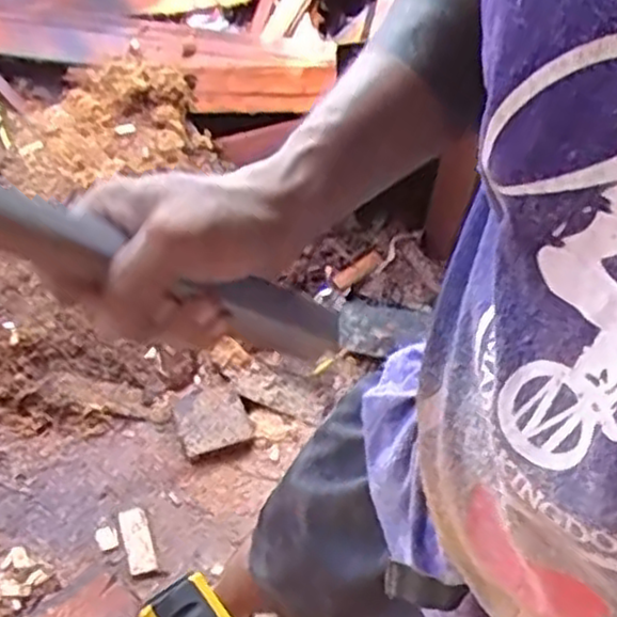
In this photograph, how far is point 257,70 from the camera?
5.451 feet

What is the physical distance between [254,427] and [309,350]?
1017 mm

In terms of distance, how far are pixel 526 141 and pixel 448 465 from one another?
171mm

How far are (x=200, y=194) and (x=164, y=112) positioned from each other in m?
1.319

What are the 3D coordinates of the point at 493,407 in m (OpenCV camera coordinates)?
(0.076, 0.041, 0.318)

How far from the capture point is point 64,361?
1.434 meters

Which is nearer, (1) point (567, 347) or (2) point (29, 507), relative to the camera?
(1) point (567, 347)

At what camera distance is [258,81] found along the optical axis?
1.652 m

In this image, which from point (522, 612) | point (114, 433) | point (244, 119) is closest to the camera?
point (522, 612)

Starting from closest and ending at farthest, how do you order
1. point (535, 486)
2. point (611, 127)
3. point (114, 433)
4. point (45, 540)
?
1. point (611, 127)
2. point (535, 486)
3. point (45, 540)
4. point (114, 433)

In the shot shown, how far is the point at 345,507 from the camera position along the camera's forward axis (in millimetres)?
571

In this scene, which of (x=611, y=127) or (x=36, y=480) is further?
(x=36, y=480)

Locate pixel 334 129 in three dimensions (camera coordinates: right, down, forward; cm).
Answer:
(1.2, -8.8, 40.1)

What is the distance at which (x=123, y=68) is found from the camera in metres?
1.644

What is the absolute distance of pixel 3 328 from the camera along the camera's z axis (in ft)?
4.639

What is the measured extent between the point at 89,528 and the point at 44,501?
0.341ft

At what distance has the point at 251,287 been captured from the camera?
388 millimetres

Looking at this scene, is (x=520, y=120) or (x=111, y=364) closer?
(x=520, y=120)

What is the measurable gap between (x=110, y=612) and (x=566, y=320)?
105.1 centimetres

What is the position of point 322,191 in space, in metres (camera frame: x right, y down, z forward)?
(0.007, -0.057, 0.394)

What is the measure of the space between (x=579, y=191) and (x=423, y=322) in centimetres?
126.1

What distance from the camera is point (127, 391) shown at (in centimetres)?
143.2

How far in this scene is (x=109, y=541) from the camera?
49.88 inches
